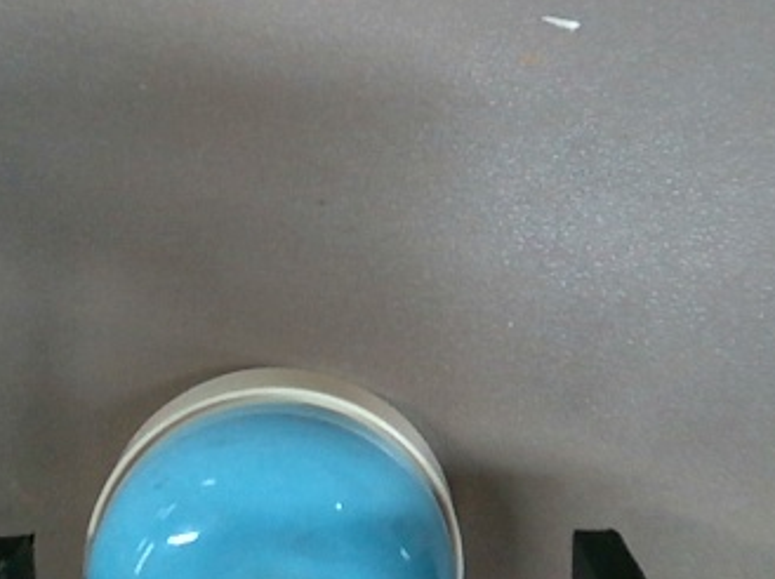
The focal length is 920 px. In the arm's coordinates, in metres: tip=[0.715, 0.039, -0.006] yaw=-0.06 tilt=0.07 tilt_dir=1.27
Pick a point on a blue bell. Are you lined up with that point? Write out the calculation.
Blue bell: pixel (276, 568)
Going straight down, the gripper lands at: (303, 549)
Error right in the picture: about -0.002 m
Error up in the picture: about 0.013 m, after correcting for the viewing angle (in raw pixels, the point is below the landing spot)
Picture right, in the arm's axes = (cos(yaw), sin(yaw)) = (cos(-0.06), sin(-0.06)) = (0.998, -0.060)
Picture up, in the arm's axes = (-sin(yaw), cos(yaw)) = (0.060, 0.998)
Move = error right * picture right + error up * picture up = -0.002 * (0.998, -0.060) + 0.013 * (0.060, 0.998) = (-0.001, 0.013) m
New position = tip + move = (0.715, 0.039) + (-0.001, 0.013) = (0.714, 0.052) m
Length of the move = sqrt((-0.001)^2 + 0.013^2) = 0.013 m
Lined up (within 0.02 m)? 0.013 < 0.02, so yes
